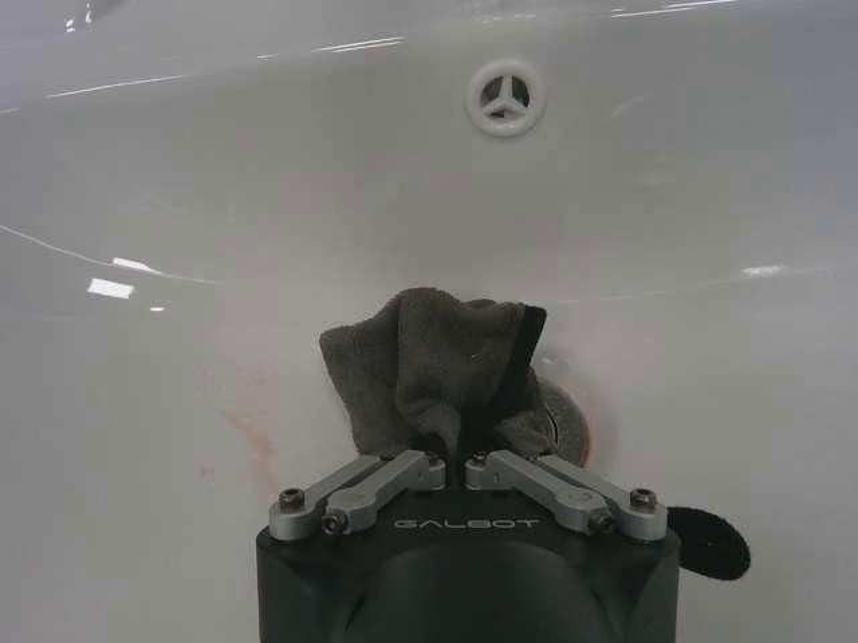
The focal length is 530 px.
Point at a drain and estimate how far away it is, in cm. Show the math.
Position in the image: (504, 101)
Edges: (467, 97), (543, 97)
Size in pixels = 543 − 467 = 76 px
Actual size ≈ 2.8 cm
Distance from the camera = focal length × actual size / size in pixels = 530 × 2.8 / 76 = 19.5 cm
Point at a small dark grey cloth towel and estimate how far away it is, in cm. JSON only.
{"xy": [433, 374], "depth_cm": 18.8}
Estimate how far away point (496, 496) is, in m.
0.14
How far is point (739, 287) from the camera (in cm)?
21.3
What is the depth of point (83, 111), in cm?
21.8
